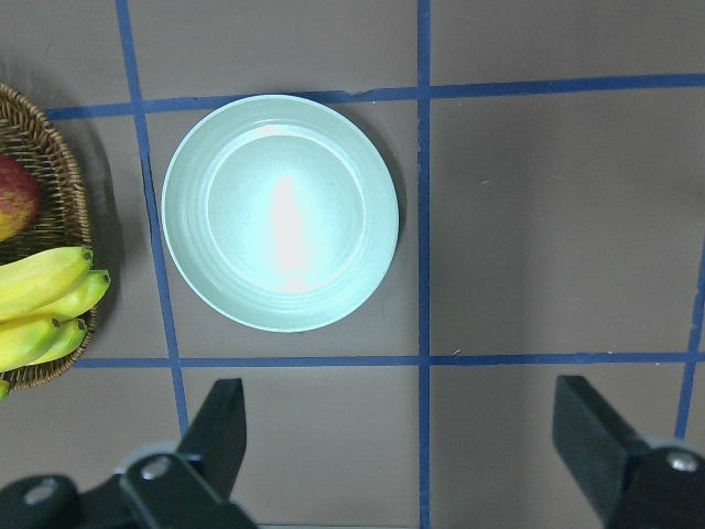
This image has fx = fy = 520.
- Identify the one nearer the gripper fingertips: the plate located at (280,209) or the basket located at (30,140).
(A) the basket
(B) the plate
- B
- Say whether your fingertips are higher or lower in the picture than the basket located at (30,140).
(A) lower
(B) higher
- A
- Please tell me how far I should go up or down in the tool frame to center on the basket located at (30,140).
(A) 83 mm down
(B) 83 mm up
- B
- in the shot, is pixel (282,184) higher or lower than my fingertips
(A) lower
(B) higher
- B
